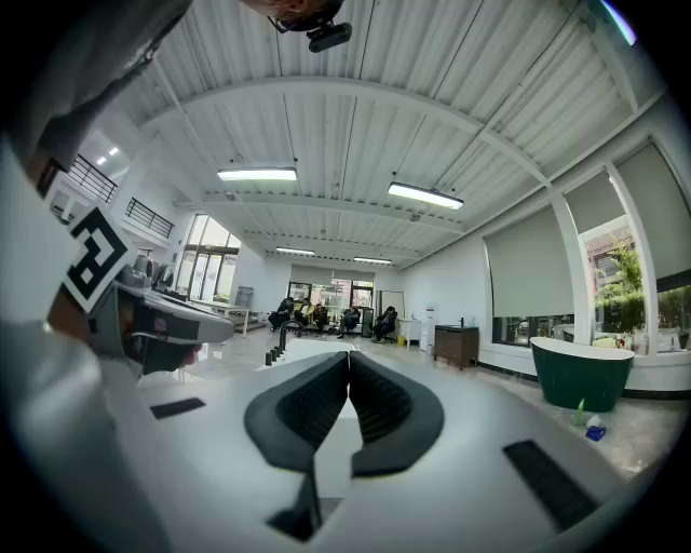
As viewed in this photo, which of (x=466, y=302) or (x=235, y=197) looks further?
(x=466, y=302)

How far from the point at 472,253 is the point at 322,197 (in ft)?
11.54

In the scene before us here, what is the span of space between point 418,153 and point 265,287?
5.70 meters

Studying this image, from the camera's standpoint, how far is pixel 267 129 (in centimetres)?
153.9

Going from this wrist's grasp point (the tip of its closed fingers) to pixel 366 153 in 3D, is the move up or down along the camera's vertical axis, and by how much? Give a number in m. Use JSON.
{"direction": "up", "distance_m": 1.664}

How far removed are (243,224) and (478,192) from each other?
560.2cm

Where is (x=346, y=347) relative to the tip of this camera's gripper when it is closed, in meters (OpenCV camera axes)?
(0.001, 0.859, 1.763)

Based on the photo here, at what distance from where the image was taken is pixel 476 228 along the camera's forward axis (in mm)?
3061

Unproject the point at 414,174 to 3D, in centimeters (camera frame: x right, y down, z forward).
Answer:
(103.1, -149.3, 216.5)

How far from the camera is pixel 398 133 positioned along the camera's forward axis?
5.115 ft

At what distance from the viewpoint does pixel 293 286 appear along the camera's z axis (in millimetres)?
5513

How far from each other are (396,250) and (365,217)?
78.42 inches

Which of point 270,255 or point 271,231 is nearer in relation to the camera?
point 271,231

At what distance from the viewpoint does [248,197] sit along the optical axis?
9.163 ft

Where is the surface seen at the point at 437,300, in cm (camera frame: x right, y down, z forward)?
(260.4, 81.9, 425.5)

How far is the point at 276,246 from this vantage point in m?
5.02

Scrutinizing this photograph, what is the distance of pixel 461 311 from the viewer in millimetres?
3357

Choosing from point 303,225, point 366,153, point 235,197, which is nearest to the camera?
point 366,153

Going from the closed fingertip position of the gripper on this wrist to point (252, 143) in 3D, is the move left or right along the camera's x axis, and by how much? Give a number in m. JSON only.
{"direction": "left", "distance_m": 1.302}

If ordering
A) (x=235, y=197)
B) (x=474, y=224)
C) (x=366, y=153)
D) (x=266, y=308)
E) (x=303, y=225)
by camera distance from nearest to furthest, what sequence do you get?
(x=366, y=153)
(x=235, y=197)
(x=474, y=224)
(x=303, y=225)
(x=266, y=308)

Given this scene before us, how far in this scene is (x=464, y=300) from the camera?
3305 millimetres

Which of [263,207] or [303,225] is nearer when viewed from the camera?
[263,207]

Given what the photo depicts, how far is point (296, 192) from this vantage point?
2829mm

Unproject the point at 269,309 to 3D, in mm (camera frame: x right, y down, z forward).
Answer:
(-2705, 1310, 5321)

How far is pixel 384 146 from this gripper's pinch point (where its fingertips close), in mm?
2415

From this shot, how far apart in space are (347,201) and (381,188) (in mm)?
714

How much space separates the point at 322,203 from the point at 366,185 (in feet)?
2.93
